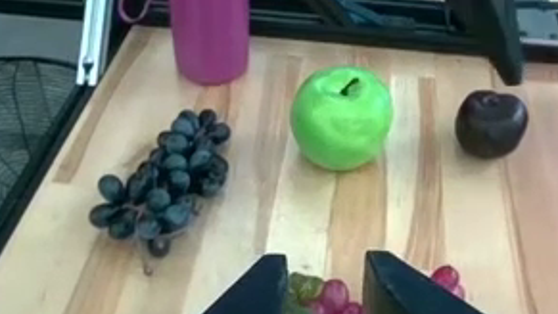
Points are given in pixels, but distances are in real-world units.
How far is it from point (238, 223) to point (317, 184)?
0.074 m

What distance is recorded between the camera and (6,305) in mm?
411

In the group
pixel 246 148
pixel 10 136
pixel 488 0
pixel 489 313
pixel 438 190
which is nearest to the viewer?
pixel 488 0

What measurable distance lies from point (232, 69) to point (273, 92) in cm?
4.4

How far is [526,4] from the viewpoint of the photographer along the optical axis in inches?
26.17

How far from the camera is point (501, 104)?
0.503 m

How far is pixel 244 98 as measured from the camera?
58.3 centimetres

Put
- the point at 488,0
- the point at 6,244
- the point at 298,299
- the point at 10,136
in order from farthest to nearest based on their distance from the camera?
the point at 10,136 > the point at 6,244 > the point at 298,299 > the point at 488,0

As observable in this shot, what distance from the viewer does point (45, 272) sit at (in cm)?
43.2

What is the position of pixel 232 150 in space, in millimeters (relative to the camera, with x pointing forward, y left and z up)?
(529, 39, 5)

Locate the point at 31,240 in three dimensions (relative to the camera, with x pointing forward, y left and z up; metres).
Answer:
(0.454, 0.181, -0.061)

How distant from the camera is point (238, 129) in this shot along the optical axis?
1.805 feet

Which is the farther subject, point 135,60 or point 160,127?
point 135,60

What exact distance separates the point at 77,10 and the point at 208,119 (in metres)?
0.261

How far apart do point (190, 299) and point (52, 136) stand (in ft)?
0.697

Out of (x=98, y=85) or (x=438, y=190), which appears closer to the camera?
(x=438, y=190)

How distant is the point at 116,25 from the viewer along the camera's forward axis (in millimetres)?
633

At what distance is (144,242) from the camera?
445 mm

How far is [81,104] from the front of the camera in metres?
0.572

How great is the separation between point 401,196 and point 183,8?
24.5 centimetres

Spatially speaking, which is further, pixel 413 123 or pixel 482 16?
pixel 413 123

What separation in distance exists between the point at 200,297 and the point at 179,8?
0.260 m

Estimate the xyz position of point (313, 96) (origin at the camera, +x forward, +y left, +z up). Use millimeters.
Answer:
(482, -26, 46)
